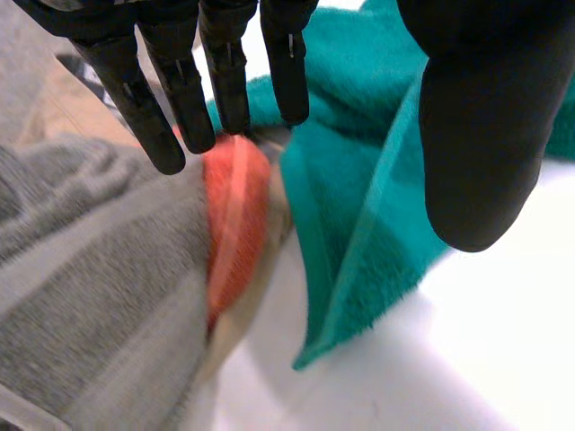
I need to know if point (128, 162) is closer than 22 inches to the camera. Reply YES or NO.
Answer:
YES
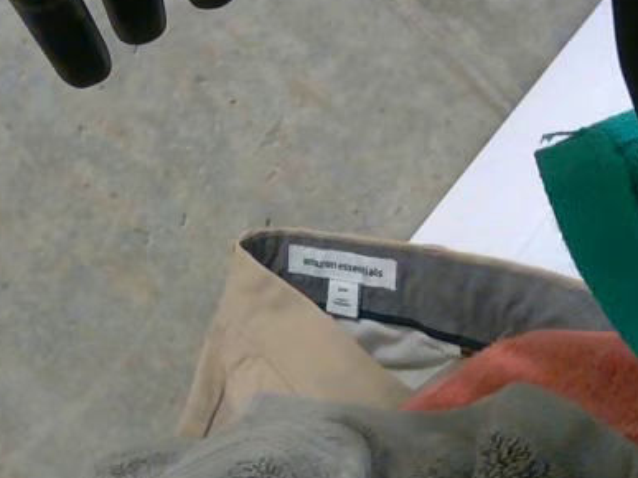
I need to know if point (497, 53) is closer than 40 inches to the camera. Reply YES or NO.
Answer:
YES
